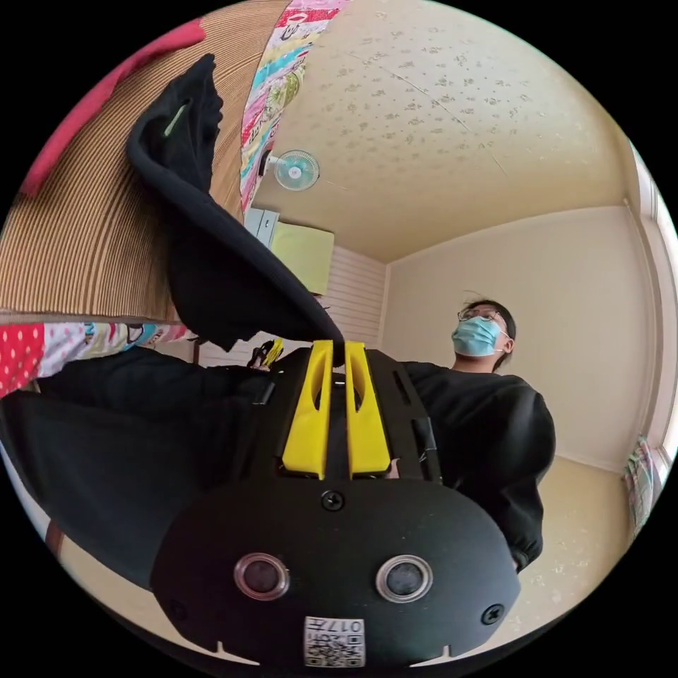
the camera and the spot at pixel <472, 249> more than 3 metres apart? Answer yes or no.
no

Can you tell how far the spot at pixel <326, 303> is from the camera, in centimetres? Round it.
267

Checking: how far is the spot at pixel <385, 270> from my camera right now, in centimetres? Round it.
309

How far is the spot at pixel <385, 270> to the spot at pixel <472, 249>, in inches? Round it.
57

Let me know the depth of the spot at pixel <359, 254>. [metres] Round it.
2.82

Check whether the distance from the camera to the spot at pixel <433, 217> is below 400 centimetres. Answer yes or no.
yes

